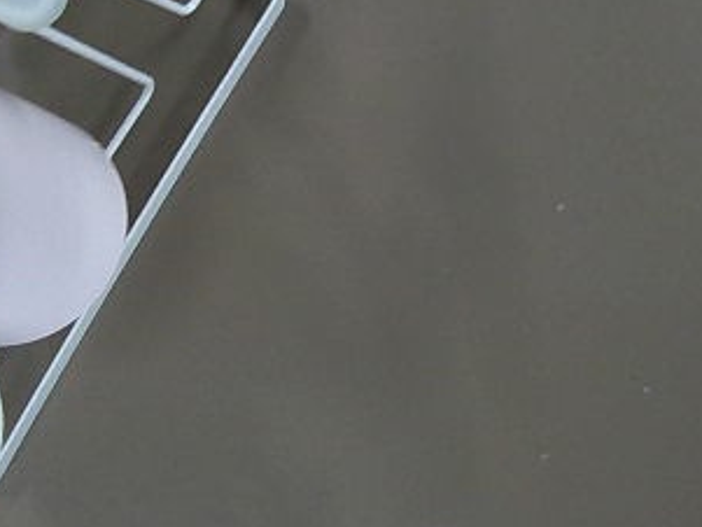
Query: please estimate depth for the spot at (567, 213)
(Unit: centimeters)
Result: About 40.7 centimeters from the camera.
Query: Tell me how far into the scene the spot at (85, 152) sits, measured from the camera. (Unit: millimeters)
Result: It's 324 millimeters away.
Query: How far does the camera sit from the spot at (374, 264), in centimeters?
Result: I'd say 41.4 centimeters.
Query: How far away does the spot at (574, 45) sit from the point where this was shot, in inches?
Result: 16.0 inches from the camera.
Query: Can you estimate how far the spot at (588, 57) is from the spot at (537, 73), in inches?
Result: roughly 0.8 inches
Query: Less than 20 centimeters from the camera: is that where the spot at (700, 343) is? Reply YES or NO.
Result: NO.
